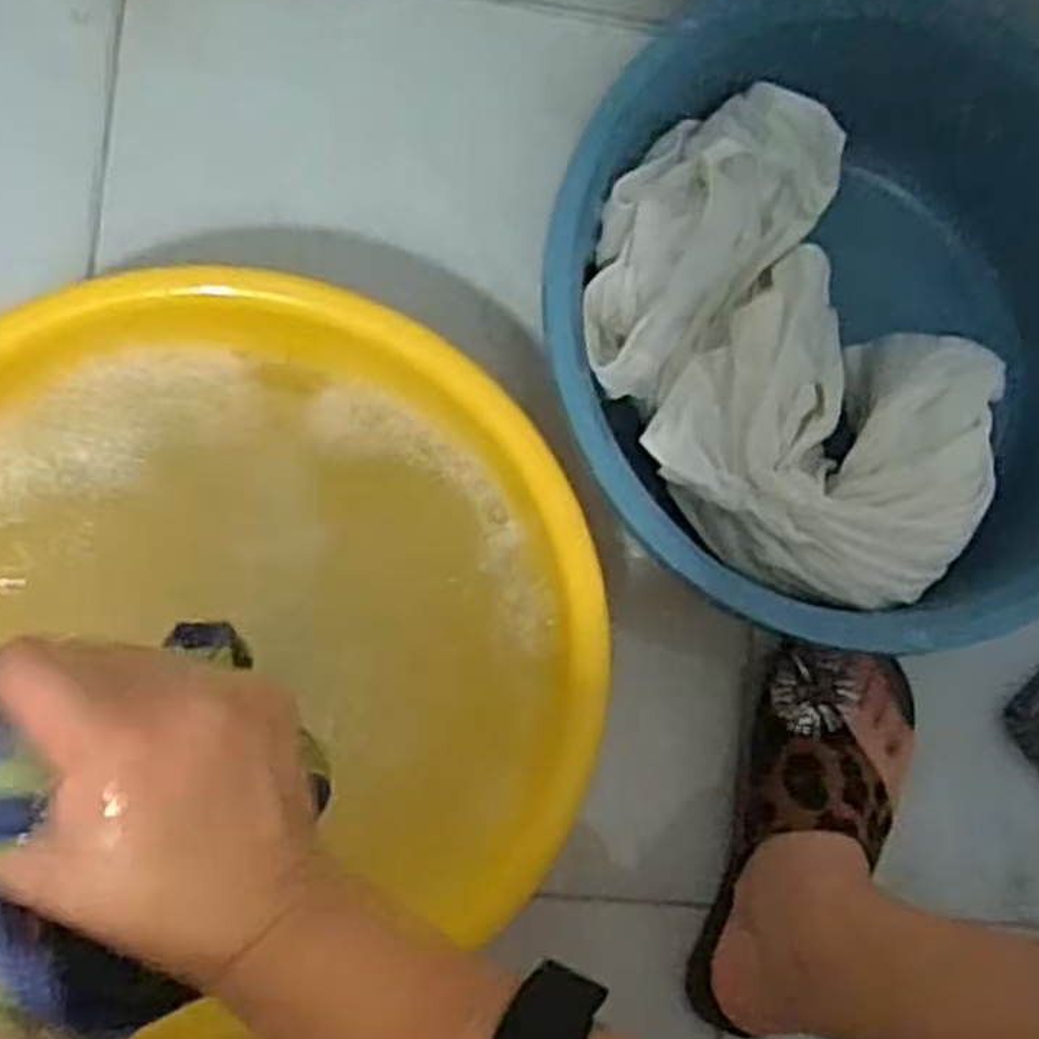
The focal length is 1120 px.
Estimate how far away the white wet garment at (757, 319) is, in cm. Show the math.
Endpoints: (645, 150), (939, 580)
Actual size: about 28.8 cm
Apparent size = sqrt((939 - 645)^2 + (580 - 150)^2) = 521 px
Depth = focal length * actual size / apparent size = 1120 * 28.8 / 521 = 61.9 cm
